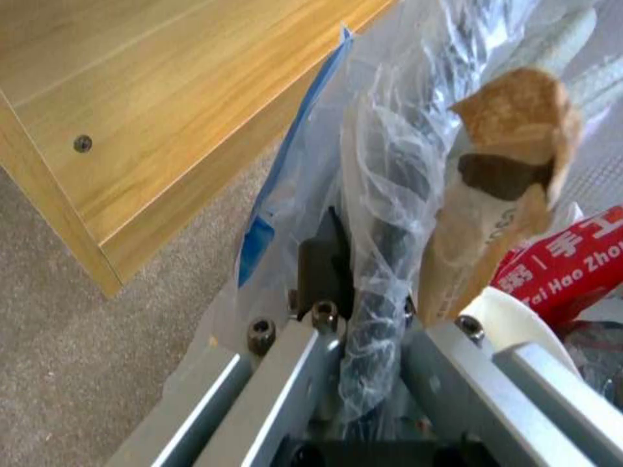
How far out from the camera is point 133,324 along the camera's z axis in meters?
0.338

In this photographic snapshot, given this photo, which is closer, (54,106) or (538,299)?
(538,299)

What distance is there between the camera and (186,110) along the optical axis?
35.3cm

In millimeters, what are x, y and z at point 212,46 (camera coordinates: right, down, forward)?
(-124, -176, 397)

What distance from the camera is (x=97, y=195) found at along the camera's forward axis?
0.944 feet

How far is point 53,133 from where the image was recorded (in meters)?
0.311

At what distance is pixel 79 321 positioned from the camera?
1.068 feet

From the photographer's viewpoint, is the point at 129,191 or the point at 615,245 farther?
the point at 129,191

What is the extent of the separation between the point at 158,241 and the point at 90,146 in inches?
3.73

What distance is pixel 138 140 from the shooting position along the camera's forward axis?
32.2 centimetres

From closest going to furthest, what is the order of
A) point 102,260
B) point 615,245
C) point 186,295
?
point 615,245, point 102,260, point 186,295

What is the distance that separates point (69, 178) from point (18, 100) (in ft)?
0.285

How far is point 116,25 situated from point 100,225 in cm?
21.0

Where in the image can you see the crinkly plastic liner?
(382,169)

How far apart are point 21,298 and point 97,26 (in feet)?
0.788

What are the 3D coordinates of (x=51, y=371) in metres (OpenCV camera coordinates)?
(-0.255, 0.102, 0.306)

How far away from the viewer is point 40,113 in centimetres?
31.4

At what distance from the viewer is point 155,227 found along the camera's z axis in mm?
328
